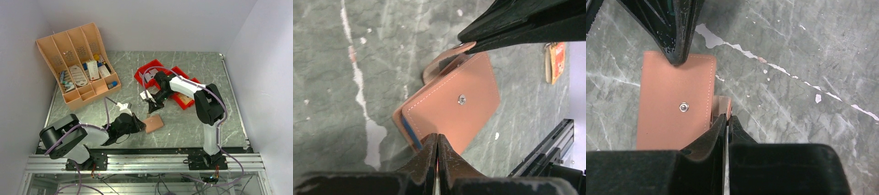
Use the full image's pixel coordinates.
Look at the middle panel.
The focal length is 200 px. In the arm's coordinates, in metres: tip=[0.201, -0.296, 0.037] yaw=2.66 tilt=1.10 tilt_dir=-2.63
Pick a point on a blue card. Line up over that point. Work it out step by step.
Blue card: at (409, 130)
Spot straight below the gripper: (419, 135)
Offset right in the picture ≈ -0.017 m
Offset up in the picture ≈ 0.007 m
Picture right, in the arm's axes = (cos(yaw), sin(yaw)) = (cos(2.66), sin(2.66)) = (-0.886, 0.463)
Picture up, in the arm's axes = (-sin(yaw), cos(yaw)) = (-0.463, -0.886)
Move = offset right · picture right + offset up · picture up = -0.017 · (-0.886, 0.463) + 0.007 · (-0.463, -0.886) = (0.012, -0.014) m
New position = tip + move = (0.201, -0.296) + (0.012, -0.014) = (0.213, -0.310) m
Distance to move = √(0.012² + (-0.014)²) = 0.018 m
Already lined up (within 0.02 m)? 0.018 < 0.02, so yes
